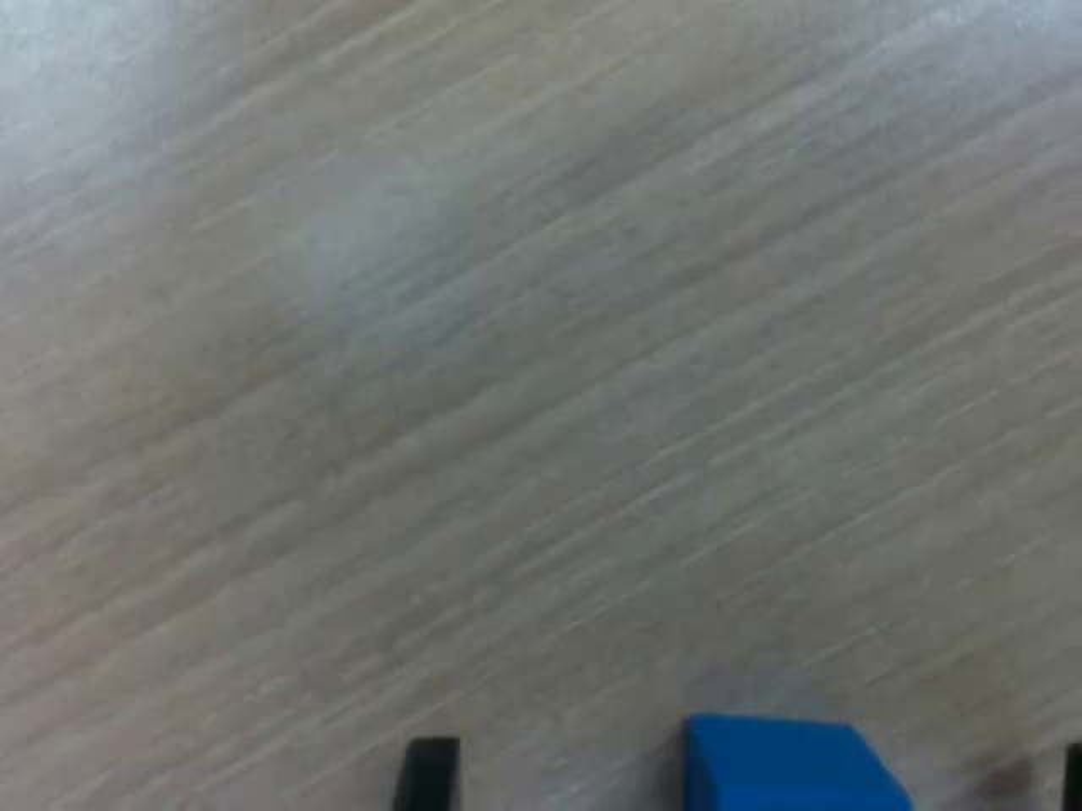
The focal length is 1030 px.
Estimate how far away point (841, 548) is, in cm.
15.6
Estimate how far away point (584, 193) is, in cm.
15.2
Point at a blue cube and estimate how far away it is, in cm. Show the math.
Pixel: (749, 764)
Opposite edges: (687, 762), (879, 762)
Size in the image = 879 - 687 = 192 px
Real size: about 2.6 cm
Distance from the camera = focal length * real size / size in the image = 1030 * 2.6 / 192 = 13.9 cm
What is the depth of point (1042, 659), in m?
0.16
